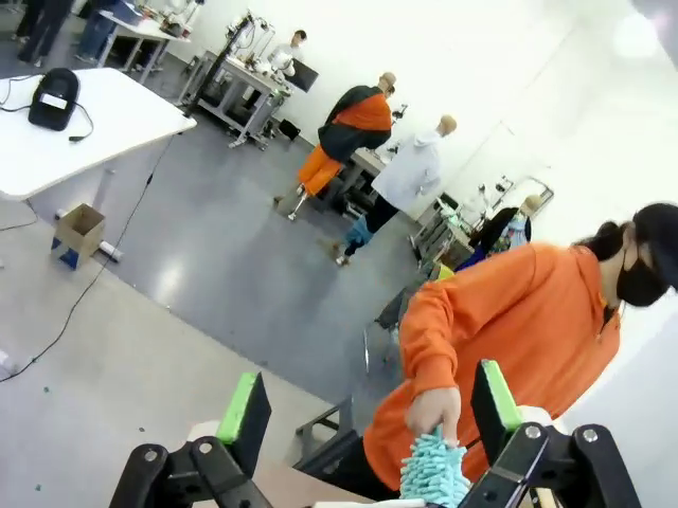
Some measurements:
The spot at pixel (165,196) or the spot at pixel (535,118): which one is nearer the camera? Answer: the spot at pixel (165,196)
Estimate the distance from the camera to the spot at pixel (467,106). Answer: 5.42 metres
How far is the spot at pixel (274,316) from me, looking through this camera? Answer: 2.61 metres
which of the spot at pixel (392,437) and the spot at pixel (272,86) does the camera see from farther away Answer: the spot at pixel (272,86)
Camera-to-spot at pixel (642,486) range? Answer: 2.32 metres
